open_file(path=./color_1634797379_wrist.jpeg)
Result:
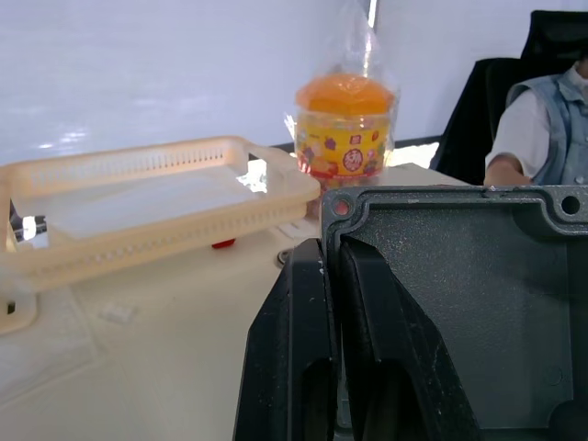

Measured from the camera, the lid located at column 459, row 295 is 0.103 m away.
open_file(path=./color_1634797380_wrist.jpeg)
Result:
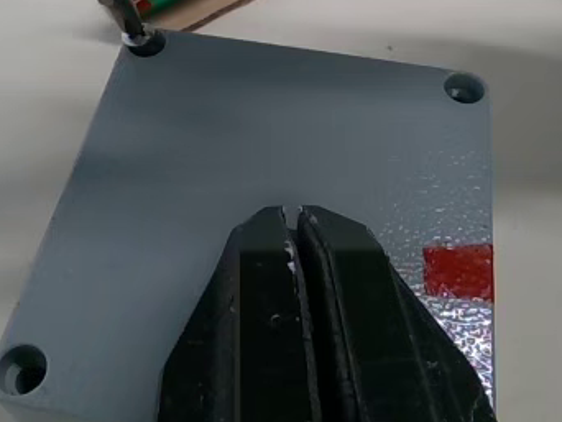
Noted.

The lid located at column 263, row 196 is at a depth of 0.106 m.
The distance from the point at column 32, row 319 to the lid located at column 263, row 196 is 0.040 m.
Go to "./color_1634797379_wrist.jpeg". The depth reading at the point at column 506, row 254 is 0.103 m.
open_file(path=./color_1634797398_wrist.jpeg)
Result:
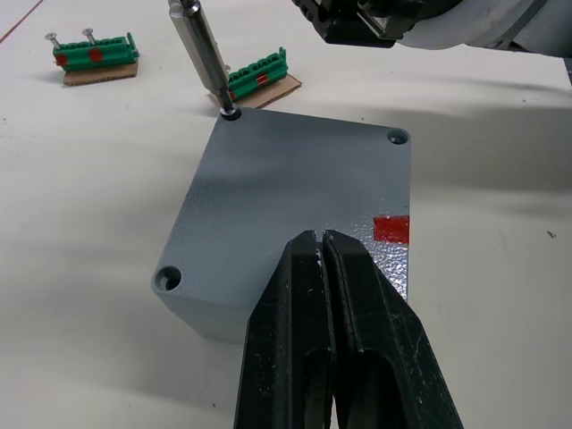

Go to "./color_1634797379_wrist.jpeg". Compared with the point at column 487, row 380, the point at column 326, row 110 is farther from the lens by 0.414 m.
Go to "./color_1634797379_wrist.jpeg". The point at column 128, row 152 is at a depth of 0.515 m.
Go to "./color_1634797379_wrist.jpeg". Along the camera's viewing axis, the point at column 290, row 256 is 0.082 m out.
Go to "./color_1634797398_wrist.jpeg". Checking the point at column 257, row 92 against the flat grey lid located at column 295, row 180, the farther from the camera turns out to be the point at column 257, row 92.
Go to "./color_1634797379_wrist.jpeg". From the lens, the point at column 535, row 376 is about 0.102 m away.
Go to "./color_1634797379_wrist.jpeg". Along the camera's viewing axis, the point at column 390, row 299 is 0.066 m out.
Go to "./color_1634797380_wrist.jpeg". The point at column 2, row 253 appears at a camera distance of 0.157 m.
